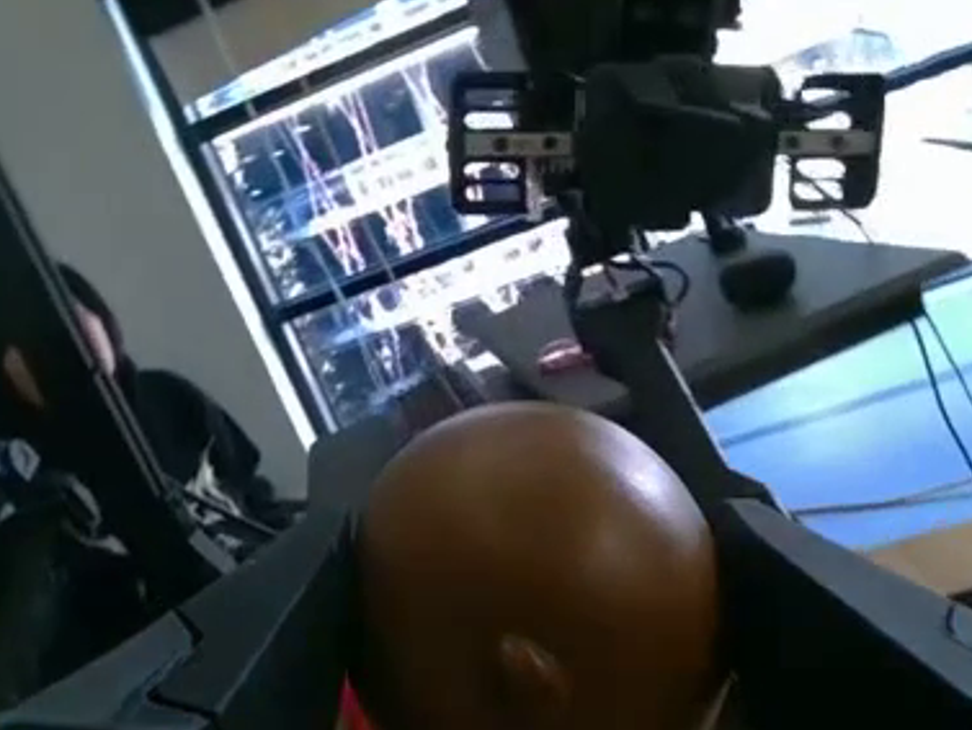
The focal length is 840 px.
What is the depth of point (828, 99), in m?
0.346
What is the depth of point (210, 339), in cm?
341.3
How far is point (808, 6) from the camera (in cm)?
306.2
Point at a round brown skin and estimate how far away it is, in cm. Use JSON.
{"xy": [540, 682], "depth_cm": 8.6}
